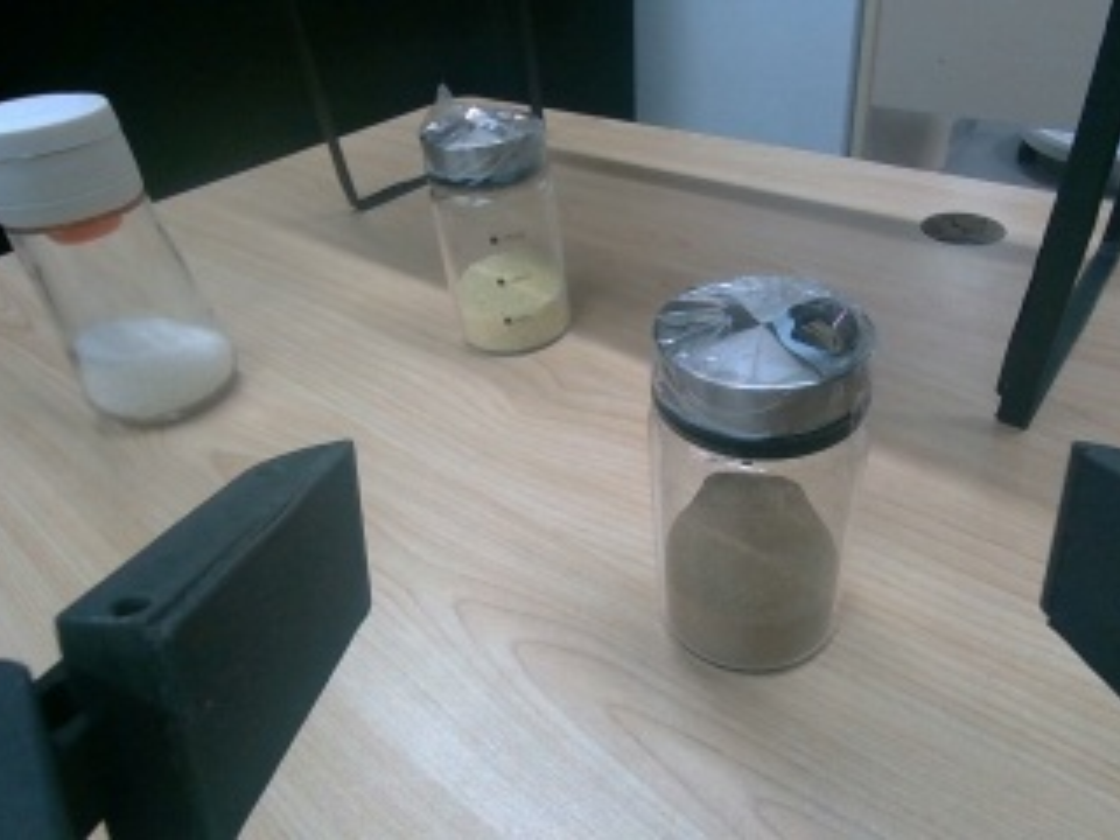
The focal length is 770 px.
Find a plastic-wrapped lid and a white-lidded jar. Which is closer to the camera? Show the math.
Plastic-wrapped lid: at (764, 341), depth: about 20.4 cm
White-lidded jar: at (36, 148), depth: about 30.2 cm
Depths: 20.4 < 30.2
Closer to the camera: plastic-wrapped lid
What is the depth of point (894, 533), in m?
0.305
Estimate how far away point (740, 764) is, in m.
0.232
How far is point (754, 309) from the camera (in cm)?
21.5
